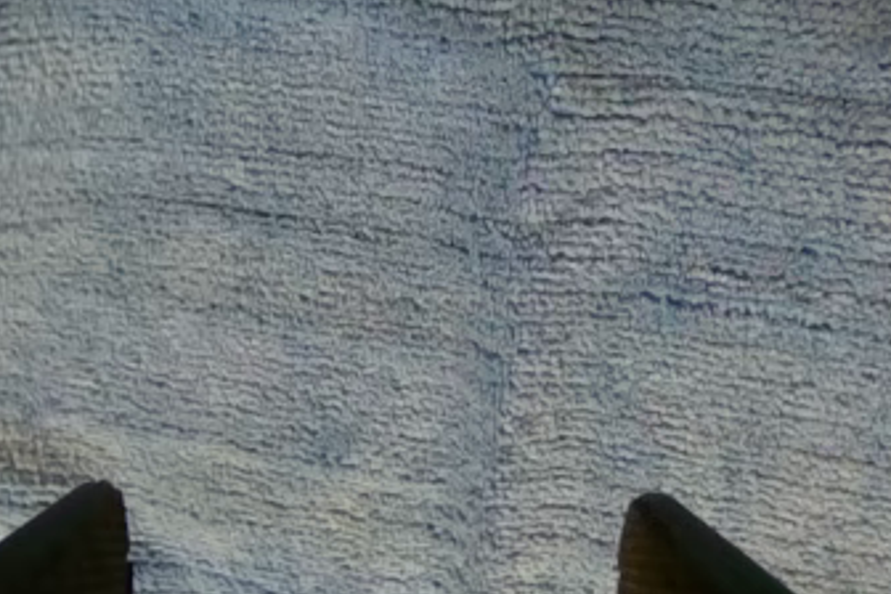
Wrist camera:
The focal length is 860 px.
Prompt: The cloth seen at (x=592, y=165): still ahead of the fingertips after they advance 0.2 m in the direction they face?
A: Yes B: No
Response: B: No

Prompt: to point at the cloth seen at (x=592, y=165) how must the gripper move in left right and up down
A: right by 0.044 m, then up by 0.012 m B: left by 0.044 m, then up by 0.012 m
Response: A: right by 0.044 m, then up by 0.012 m

